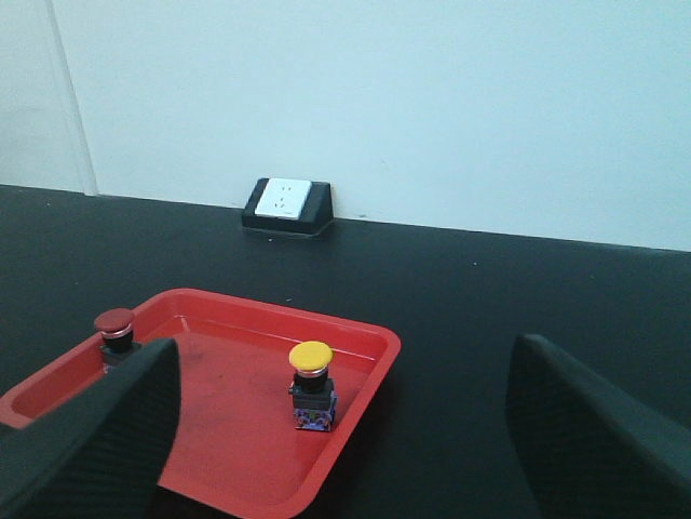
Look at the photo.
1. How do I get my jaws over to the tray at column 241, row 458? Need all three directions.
Left by 8.6 centimetres / down by 27.0 centimetres / forward by 26.7 centimetres
